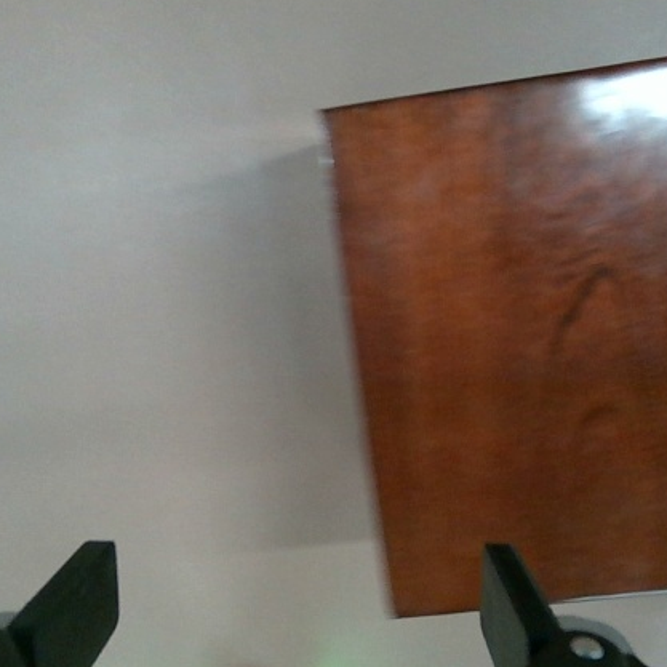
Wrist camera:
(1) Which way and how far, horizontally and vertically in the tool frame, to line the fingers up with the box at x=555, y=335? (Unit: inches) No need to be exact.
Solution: Aligning the claw with the box at x=555, y=335 in the tool frame takes 6 in to the right and 2 in up.
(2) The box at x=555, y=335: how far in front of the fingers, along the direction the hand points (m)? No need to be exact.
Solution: Around 0.22 m forward.
